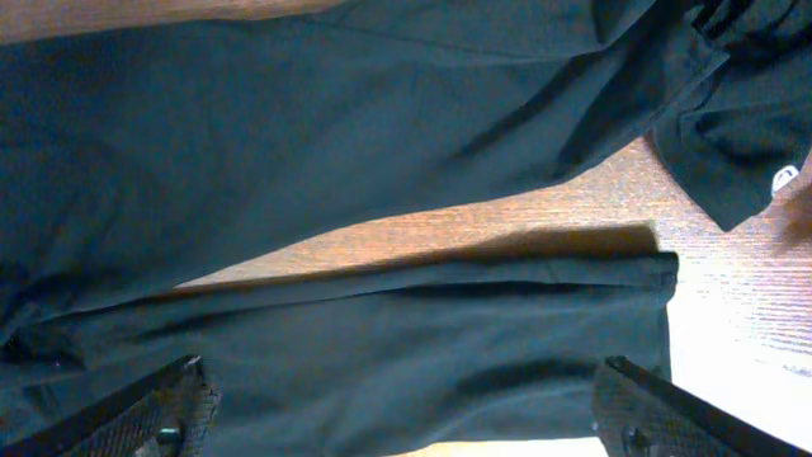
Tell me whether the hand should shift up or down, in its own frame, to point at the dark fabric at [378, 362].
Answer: down
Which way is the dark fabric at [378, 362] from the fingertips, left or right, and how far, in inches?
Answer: left by 0.6 in
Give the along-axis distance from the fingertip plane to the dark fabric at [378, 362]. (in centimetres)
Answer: 13.9 cm
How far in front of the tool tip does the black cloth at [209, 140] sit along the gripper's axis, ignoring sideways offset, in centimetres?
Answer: 18.7 cm
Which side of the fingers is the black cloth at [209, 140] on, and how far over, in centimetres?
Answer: left by 12.3 cm
